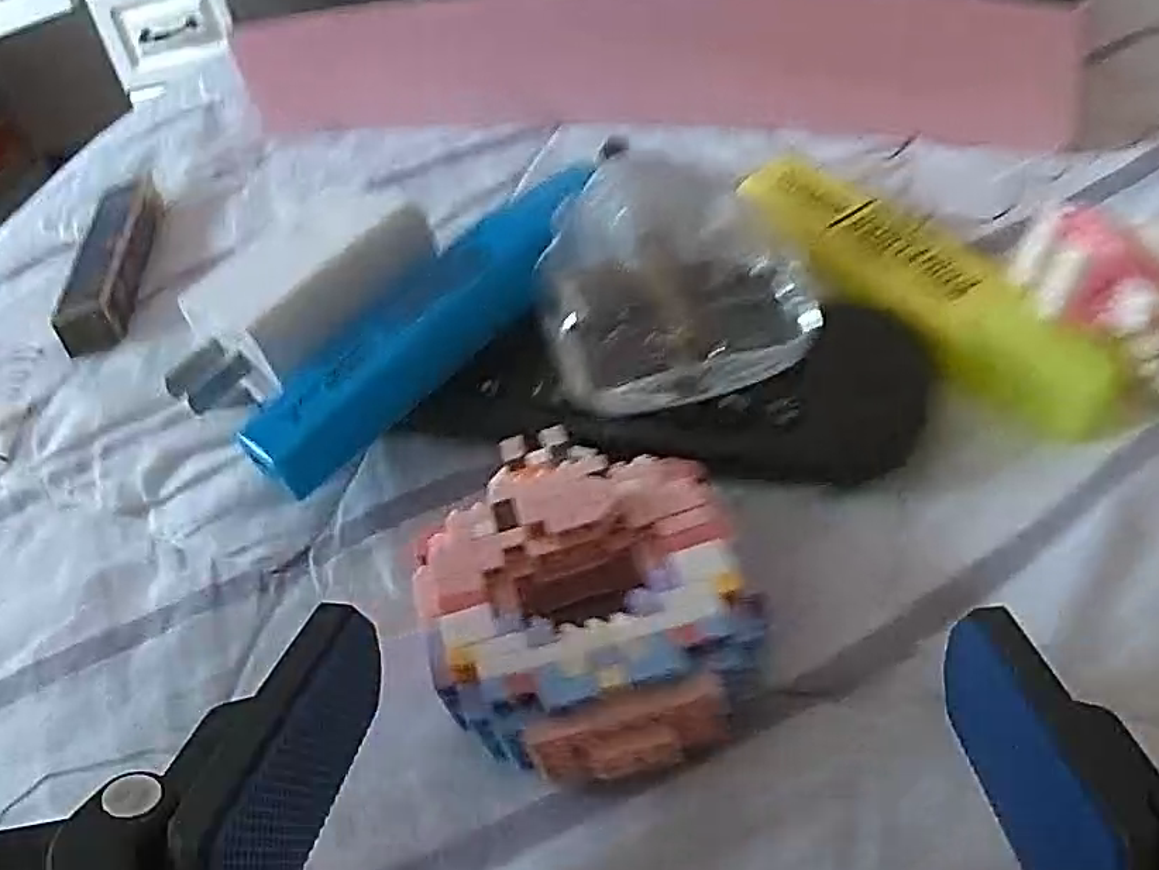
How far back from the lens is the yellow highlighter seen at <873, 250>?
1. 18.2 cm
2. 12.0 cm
1
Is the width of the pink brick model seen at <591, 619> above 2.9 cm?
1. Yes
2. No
1
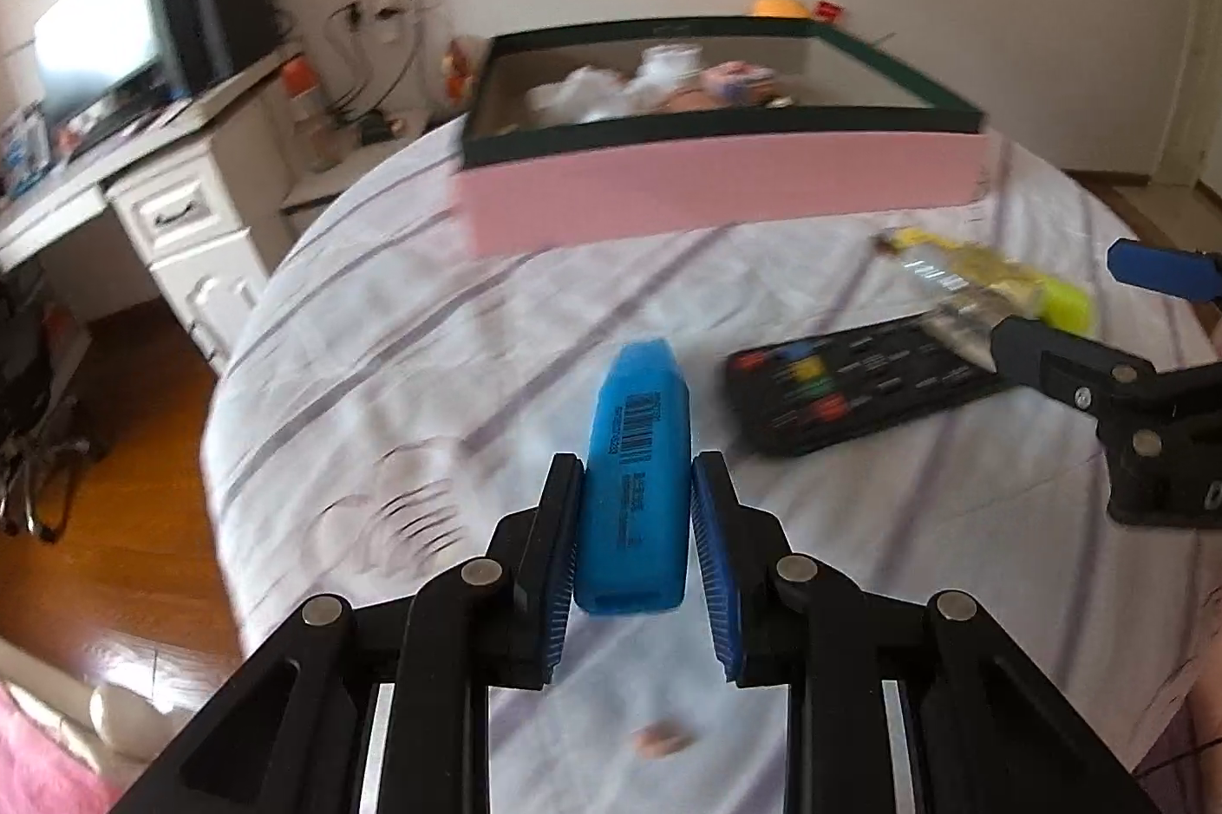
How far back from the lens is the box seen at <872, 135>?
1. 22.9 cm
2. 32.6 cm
1
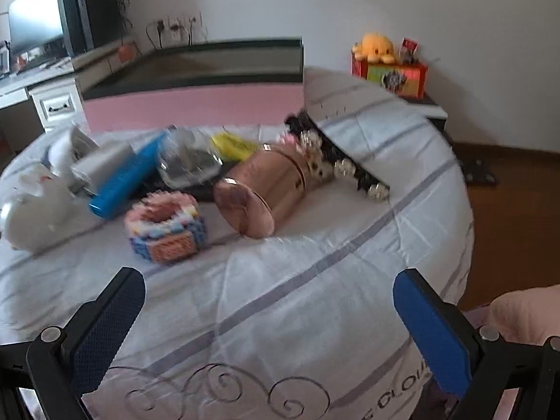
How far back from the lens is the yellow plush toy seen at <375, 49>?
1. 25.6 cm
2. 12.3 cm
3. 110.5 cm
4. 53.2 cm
3
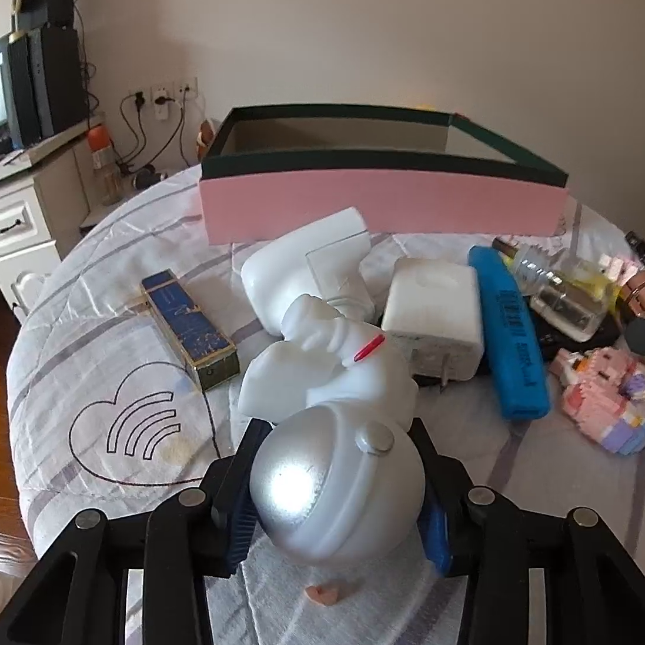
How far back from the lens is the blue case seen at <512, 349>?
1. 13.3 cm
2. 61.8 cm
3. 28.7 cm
1
